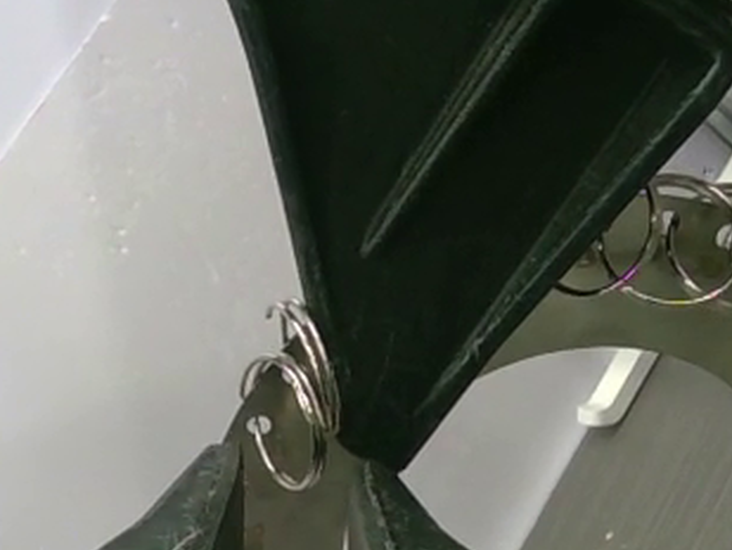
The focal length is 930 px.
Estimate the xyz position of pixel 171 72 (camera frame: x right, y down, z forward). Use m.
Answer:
(-0.166, -0.171, 0.798)

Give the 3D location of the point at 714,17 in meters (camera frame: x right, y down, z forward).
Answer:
(0.041, -0.030, 0.114)

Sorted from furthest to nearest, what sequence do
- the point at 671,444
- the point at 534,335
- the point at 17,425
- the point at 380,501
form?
1. the point at 671,444
2. the point at 17,425
3. the point at 534,335
4. the point at 380,501

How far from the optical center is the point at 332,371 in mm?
141

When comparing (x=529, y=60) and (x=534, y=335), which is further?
(x=534, y=335)

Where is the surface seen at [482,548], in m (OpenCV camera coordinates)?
(0.110, 0.261, 0.874)

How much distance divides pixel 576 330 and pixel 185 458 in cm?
66.9

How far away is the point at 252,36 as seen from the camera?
121mm

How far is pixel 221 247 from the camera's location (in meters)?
0.807

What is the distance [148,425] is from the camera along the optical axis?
0.774 m

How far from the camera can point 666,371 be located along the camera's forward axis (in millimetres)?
852

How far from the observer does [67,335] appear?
2.477 feet

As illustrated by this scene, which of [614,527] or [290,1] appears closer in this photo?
[290,1]

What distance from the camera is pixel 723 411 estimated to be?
75.9 cm

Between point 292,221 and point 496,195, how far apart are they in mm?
28

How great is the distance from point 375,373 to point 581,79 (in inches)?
1.97

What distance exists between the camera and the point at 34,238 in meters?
0.750

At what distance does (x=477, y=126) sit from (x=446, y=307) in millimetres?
26

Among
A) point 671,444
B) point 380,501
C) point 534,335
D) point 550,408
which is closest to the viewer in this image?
point 380,501

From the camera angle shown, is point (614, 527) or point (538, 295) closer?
point (538, 295)

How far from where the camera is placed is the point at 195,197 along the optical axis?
0.801 meters

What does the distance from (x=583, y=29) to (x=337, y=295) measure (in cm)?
4.8

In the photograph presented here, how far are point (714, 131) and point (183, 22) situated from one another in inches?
21.70
